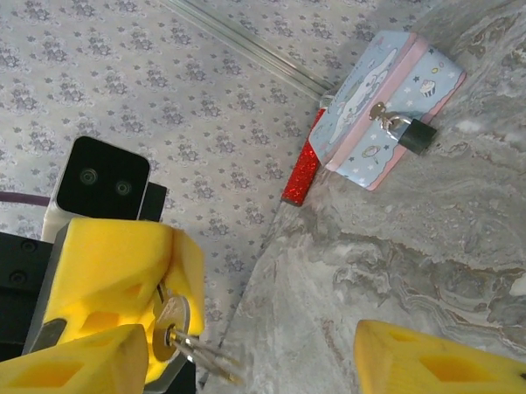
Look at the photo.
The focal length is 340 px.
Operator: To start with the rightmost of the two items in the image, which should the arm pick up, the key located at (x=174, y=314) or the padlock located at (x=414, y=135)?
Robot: the padlock
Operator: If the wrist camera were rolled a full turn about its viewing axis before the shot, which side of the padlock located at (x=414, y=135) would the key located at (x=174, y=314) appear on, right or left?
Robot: left
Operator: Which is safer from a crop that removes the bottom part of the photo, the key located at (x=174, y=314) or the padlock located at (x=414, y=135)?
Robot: the padlock
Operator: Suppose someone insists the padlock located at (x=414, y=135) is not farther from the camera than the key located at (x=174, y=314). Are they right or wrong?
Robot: wrong
